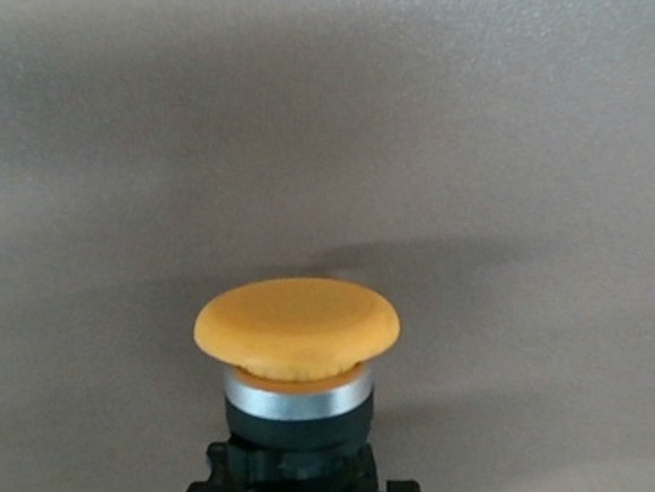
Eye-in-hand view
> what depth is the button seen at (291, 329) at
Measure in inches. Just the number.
5.5
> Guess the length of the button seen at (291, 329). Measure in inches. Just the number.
1.6
